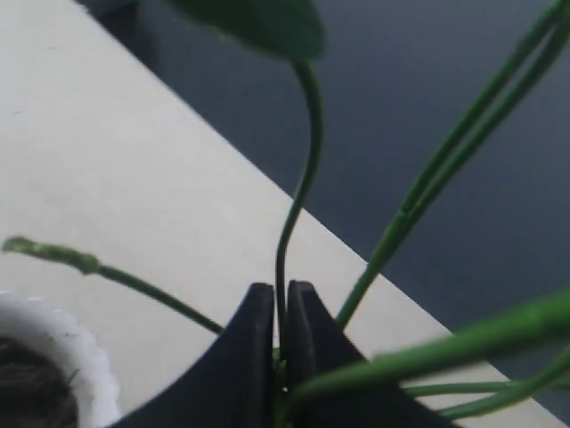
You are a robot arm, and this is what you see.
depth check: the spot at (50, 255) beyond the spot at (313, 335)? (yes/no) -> yes
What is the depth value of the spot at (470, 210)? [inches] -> approx. 30.1 in
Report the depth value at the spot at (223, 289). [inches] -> approx. 14.5 in
